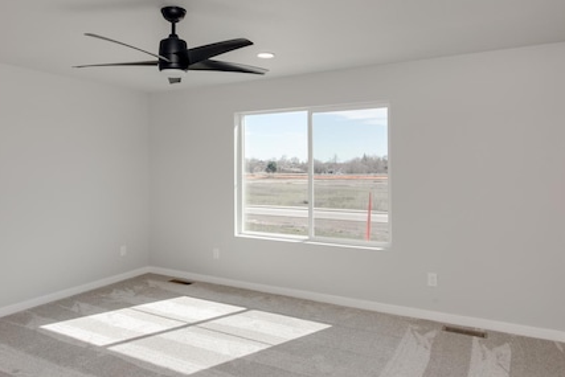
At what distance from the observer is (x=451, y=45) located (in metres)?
3.51

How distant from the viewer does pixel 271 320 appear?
390cm

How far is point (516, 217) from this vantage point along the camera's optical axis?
3693 millimetres

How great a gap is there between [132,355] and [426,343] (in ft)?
7.52

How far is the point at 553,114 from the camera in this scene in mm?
3523

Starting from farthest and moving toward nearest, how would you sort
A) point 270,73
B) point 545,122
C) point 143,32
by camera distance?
point 270,73
point 545,122
point 143,32

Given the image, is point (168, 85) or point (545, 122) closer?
point (545, 122)

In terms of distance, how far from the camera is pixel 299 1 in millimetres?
2508

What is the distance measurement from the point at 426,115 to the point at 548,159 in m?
1.01

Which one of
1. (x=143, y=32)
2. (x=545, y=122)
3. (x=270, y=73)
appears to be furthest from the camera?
(x=270, y=73)

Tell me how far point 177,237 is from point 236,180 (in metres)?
1.14

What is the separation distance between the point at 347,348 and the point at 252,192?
2.25m

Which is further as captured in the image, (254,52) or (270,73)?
(270,73)

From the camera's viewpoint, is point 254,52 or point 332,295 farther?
point 332,295

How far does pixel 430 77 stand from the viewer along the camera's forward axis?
3.93 meters

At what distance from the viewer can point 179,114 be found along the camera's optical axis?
5.24m

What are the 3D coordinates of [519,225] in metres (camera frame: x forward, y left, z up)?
(3.69, -1.97, -0.30)

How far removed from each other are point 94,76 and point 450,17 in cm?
354

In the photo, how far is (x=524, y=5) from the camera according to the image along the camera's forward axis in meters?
2.67

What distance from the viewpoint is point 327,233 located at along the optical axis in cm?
460

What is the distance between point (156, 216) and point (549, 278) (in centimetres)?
429

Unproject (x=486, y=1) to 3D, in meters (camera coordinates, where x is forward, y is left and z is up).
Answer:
(2.60, -1.24, 1.15)

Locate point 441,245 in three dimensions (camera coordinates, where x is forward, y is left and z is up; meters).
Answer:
(3.97, -1.43, -0.51)
